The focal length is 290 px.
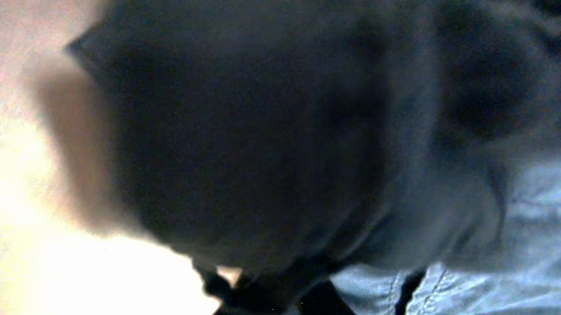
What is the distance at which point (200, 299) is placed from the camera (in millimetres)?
102

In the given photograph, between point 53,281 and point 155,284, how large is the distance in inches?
1.09

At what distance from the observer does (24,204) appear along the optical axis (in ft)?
0.224

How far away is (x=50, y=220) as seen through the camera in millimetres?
72

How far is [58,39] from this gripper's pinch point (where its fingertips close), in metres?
0.082

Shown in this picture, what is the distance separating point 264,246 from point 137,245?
4.2 cm

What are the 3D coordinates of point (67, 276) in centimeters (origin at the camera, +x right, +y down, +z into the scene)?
(-6.2, 3.4, 8.1)

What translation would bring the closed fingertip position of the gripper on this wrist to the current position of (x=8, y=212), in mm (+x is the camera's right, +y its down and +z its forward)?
(-65, -21, -28)

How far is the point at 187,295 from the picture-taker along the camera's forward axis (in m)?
0.100

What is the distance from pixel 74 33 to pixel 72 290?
73mm

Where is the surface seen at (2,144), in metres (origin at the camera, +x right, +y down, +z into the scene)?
(-0.061, -0.003, 0.061)

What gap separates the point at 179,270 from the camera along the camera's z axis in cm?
9.4

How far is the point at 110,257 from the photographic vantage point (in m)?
0.083

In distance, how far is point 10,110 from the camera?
0.192ft

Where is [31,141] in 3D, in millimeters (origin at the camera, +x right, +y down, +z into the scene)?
(-56, -4, 63)

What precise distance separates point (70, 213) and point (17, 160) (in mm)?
18

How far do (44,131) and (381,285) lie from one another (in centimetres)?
14.4

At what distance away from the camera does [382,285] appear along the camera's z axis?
0.456ft

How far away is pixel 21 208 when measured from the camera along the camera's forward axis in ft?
0.224
